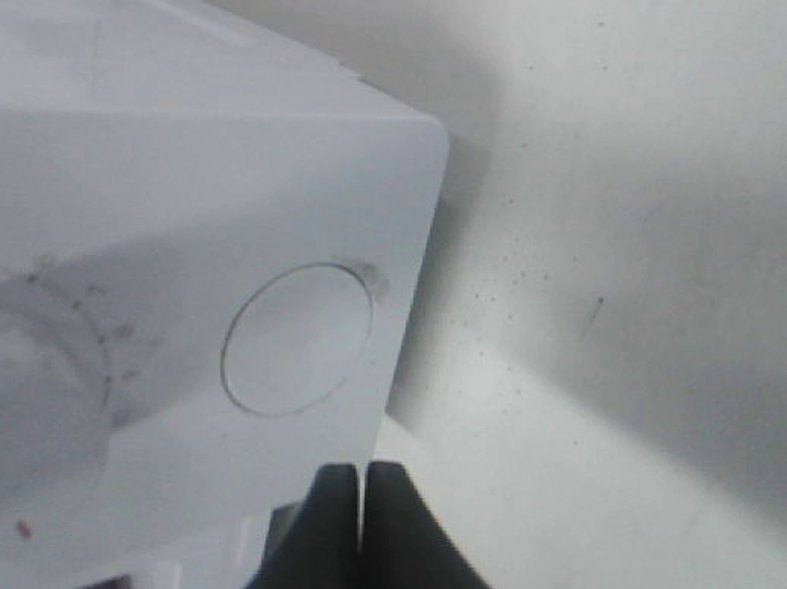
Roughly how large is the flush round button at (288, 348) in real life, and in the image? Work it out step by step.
True size ≈ 3.4 cm
Edge pixels: (236, 401), (357, 280)
Apparent size = √((357 − 236)² + (401 − 280)²) = 171 px
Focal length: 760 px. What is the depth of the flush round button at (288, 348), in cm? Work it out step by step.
Depth = focal length × true size ÷ apparent size = 760 × 3.4 ÷ 171 = 15.1 cm
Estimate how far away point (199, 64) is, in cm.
14.7
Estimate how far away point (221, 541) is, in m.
0.17
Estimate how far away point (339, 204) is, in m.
0.14
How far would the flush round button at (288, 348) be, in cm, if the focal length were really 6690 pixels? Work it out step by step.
Depth = focal length × true size ÷ apparent size = 6690 × 3.4 ÷ 171 = 133.0 cm
